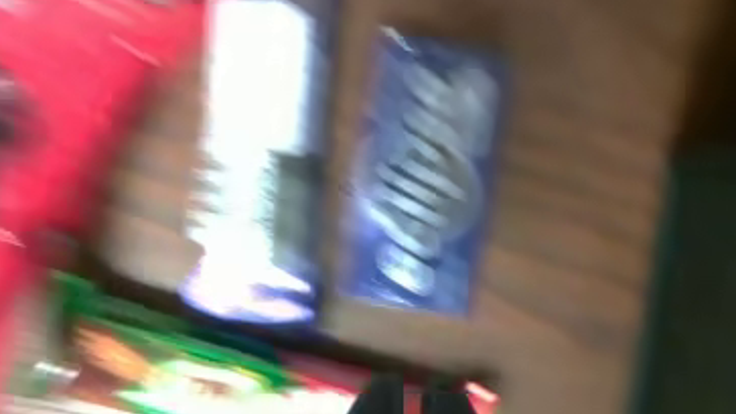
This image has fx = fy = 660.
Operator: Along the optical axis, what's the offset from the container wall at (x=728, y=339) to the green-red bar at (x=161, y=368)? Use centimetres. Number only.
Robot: 3.0
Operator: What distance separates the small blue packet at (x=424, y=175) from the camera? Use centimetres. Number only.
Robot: 18.8
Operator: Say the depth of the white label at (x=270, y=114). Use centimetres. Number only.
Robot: 18.9
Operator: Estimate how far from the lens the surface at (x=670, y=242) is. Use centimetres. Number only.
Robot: 20.8
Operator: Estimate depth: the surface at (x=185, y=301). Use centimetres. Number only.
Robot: 21.2
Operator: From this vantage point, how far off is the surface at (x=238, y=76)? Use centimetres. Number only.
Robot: 18.8
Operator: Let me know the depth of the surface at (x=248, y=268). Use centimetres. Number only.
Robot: 19.4
